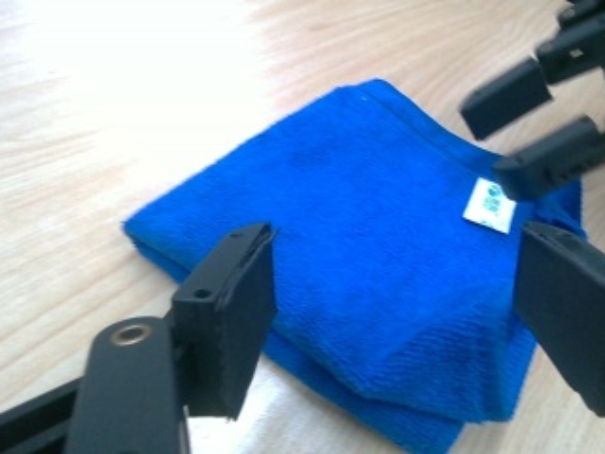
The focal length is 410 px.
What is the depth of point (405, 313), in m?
0.15
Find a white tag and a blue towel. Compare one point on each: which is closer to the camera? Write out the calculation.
White tag: at (488, 209), depth ≈ 19.1 cm
Blue towel: at (399, 335), depth ≈ 13.7 cm
Depths: 13.7 < 19.1
Closer to the camera: blue towel
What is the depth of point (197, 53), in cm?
27.3
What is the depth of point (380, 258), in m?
0.17
